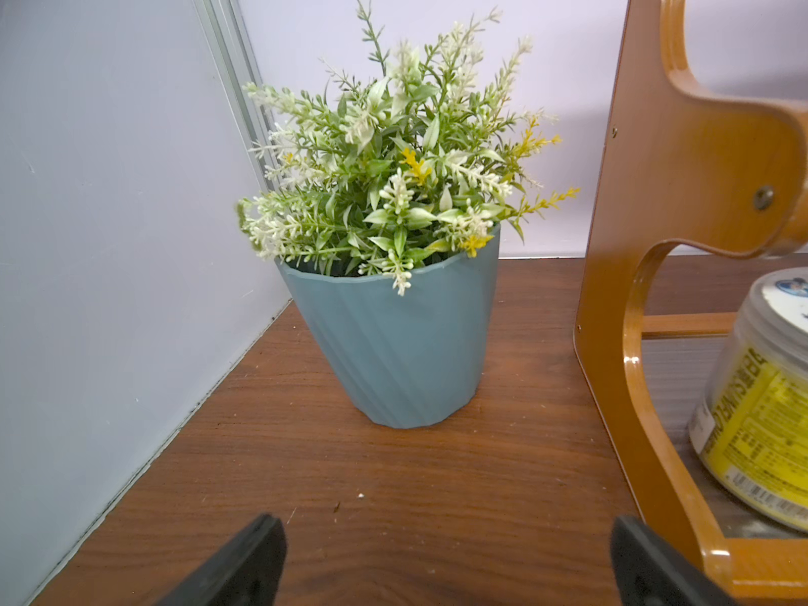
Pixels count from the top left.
How far is the white-lidded jar @ column 806, row 427 from my fingertips?
Options: 122.6 cm | 30.9 cm | 15.5 cm | 61.6 cm
Answer: 15.5 cm
